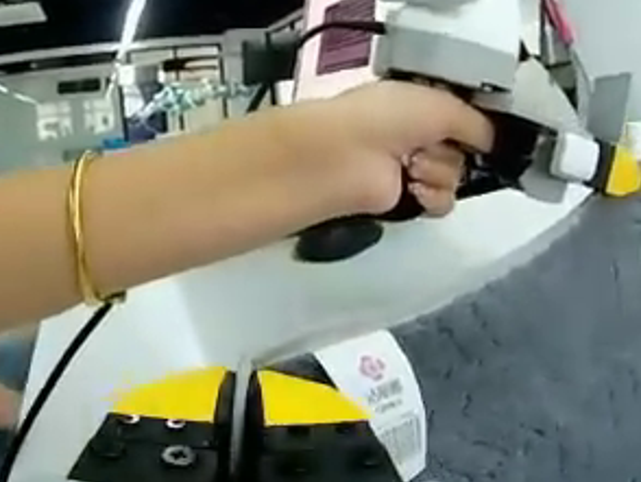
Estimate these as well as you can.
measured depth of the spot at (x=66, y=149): 5.15 m
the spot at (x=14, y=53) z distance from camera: 4.61 m
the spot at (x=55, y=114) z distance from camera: 5.03 m
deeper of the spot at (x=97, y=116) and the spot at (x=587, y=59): the spot at (x=97, y=116)
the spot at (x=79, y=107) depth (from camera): 5.15 m
